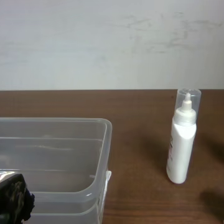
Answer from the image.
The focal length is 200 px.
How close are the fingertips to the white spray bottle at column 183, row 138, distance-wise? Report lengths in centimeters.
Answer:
The distance from the fingertips to the white spray bottle at column 183, row 138 is 18.2 centimeters.
